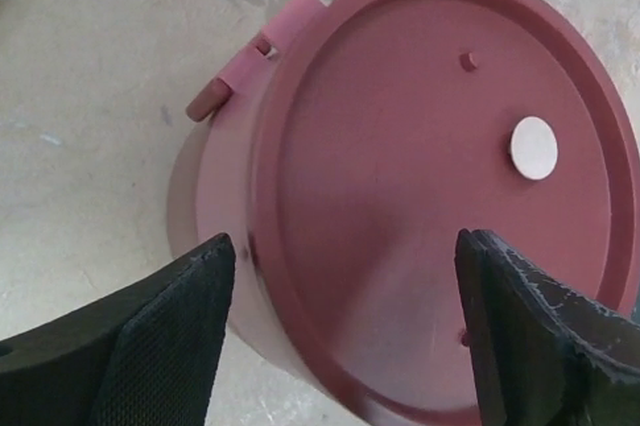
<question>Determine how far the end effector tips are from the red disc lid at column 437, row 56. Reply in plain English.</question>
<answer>Straight-line range from the fingertips to the red disc lid at column 437, row 56: 6.6 cm.</answer>
